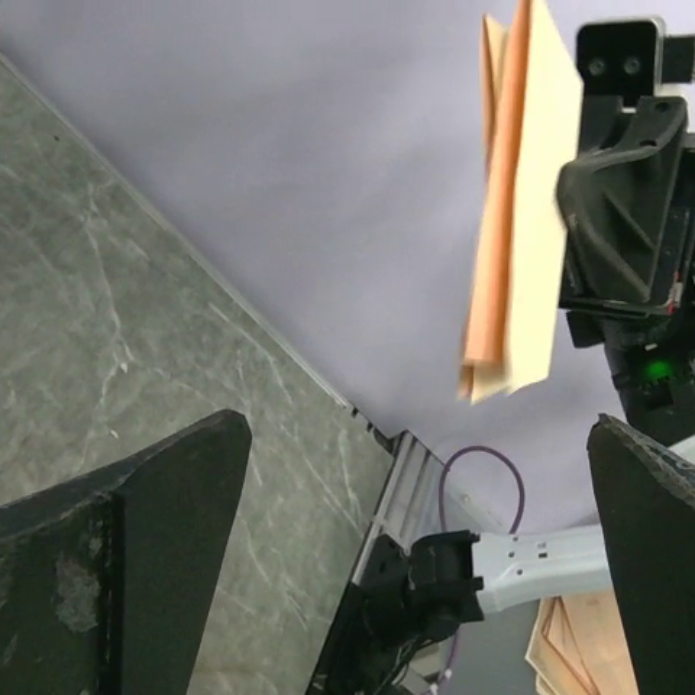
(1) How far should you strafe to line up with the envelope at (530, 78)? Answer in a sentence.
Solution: The lateral offset of the envelope at (530, 78) from the gripper fingertips is 0.031 metres right.
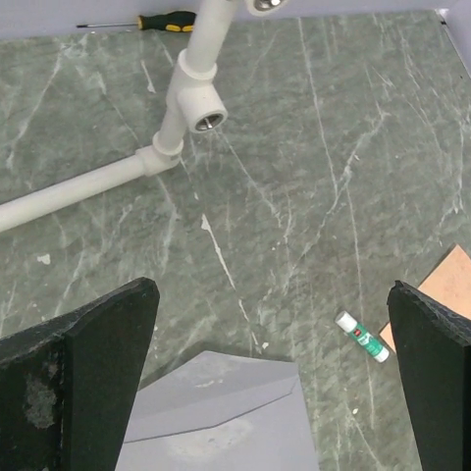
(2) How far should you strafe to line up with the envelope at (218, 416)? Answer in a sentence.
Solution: The lateral offset of the envelope at (218, 416) from the gripper fingertips is 0.071 metres left.
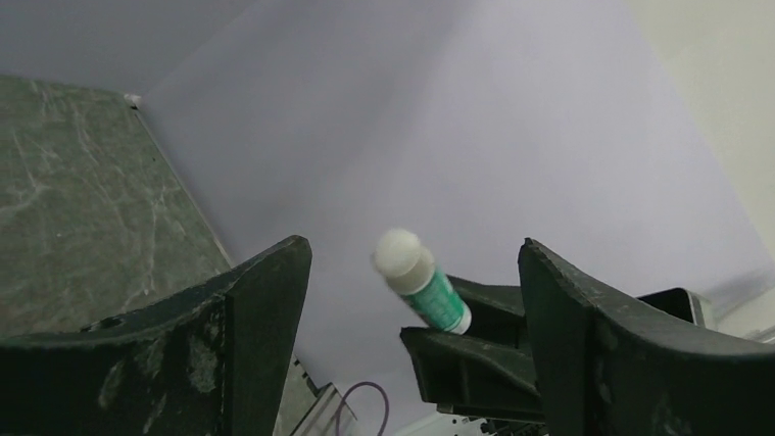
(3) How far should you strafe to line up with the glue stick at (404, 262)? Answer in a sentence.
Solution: The lateral offset of the glue stick at (404, 262) from the gripper fingertips is 0.003 metres left.
